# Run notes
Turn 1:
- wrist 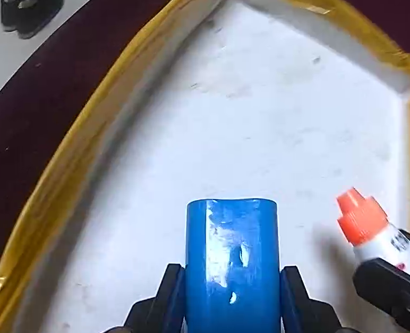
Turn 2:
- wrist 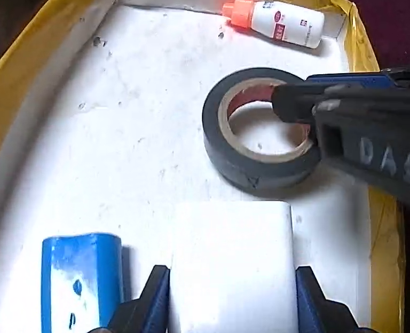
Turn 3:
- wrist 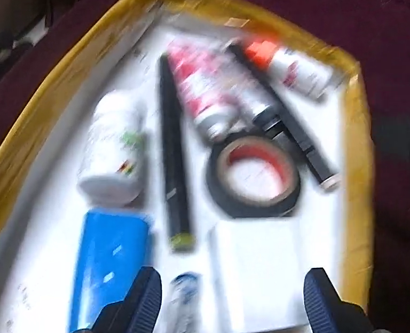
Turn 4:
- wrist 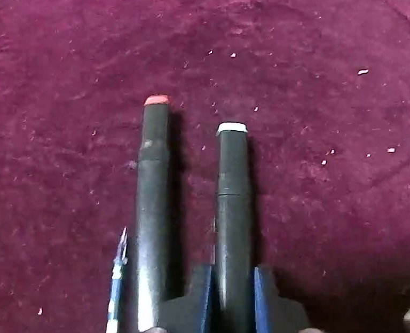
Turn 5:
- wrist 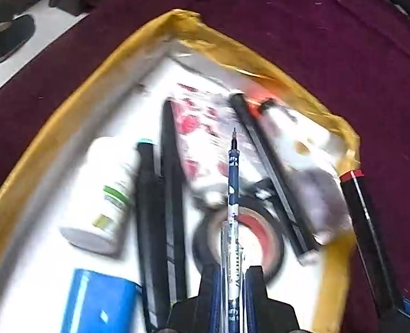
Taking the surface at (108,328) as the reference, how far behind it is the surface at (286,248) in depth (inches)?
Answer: approximately 2.6 inches
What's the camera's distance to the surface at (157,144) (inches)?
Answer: approximately 8.4 inches
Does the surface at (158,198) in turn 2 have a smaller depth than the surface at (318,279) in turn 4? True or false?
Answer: false
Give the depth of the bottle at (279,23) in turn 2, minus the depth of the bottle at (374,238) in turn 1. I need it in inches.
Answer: 3.2 inches
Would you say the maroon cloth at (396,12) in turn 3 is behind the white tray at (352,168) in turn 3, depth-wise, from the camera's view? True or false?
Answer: true
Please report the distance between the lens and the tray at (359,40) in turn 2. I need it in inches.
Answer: approximately 6.8 inches
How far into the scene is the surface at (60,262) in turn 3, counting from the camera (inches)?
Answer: approximately 5.8 inches
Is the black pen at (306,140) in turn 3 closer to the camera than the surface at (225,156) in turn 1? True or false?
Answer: false
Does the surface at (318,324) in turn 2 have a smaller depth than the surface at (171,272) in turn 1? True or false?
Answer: true
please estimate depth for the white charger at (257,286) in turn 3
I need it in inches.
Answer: approximately 5.4 inches
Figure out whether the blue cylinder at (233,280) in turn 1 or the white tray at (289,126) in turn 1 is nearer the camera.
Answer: the blue cylinder
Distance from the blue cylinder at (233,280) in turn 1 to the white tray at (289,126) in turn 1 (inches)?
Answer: approximately 4.5 inches
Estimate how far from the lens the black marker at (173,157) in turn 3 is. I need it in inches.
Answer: approximately 7.2 inches
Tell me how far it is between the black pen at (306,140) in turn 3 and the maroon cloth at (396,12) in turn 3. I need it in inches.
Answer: approximately 15.6 inches
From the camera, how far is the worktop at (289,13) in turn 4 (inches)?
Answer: approximately 8.0 inches
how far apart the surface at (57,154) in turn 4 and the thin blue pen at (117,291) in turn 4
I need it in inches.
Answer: approximately 3.1 inches
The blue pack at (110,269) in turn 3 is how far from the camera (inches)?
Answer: approximately 5.3 inches
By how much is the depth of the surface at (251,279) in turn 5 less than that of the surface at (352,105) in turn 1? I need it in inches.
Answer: 4.5 inches
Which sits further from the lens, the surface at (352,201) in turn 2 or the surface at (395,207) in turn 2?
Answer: the surface at (352,201) in turn 2
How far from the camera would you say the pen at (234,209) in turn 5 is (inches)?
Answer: approximately 5.3 inches
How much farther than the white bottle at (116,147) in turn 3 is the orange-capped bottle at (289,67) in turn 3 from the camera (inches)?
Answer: approximately 3.5 inches
